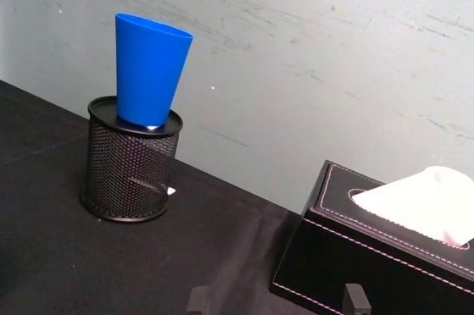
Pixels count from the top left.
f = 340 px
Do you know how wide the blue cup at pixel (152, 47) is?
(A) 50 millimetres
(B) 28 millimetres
A
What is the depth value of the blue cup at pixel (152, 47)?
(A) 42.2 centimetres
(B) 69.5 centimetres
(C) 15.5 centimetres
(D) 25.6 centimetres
D
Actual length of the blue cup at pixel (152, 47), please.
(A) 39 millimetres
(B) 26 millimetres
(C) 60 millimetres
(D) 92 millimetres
D
